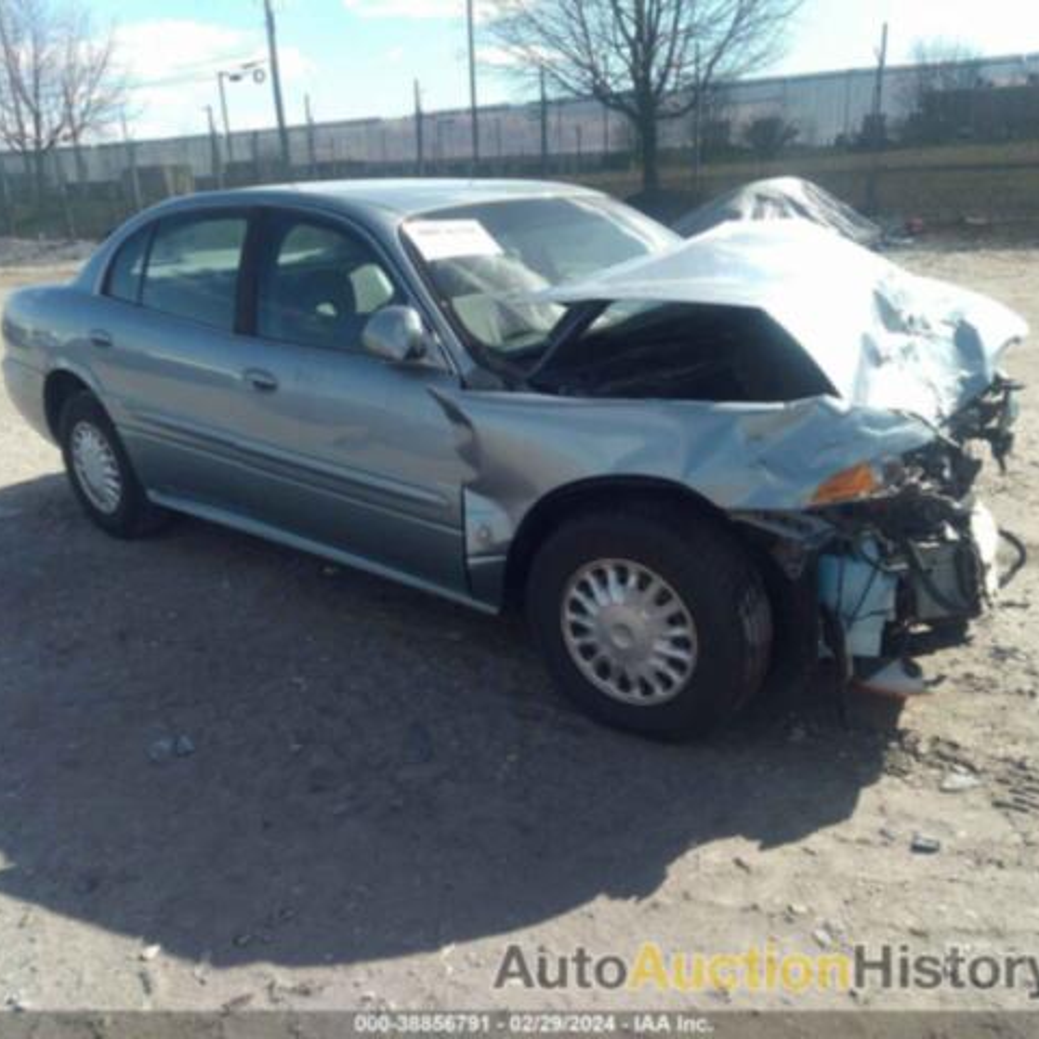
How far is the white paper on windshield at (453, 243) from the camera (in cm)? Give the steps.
Edge pixels: (403, 226), (504, 253)
Real span ≈ 39.0 cm
Span in the image = √((504 - 403)² + (253 - 226)²) = 105 px
Focal length ≈ 1040 px
Depth = focal length × real span / span in the image = 1040 × 39.0 / 105 = 386.3 cm
